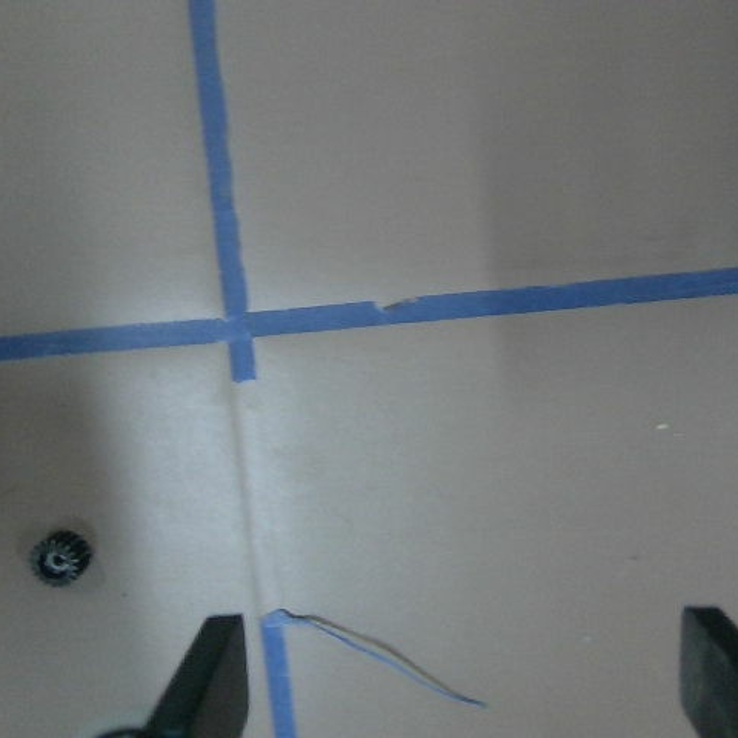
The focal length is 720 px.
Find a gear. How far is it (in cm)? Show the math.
Location: (59, 560)
Opposite edges: (38, 576), (83, 540)
Size in pixels = sqrt((83 - 38)^2 + (576 - 540)^2) = 58 px
Actual size: about 2.8 cm
Distance = focal length * actual size / size in pixels = 720 * 2.8 / 58 = 34.8 cm
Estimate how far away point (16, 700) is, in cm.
35.5
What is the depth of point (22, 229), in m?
0.306
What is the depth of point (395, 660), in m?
0.340
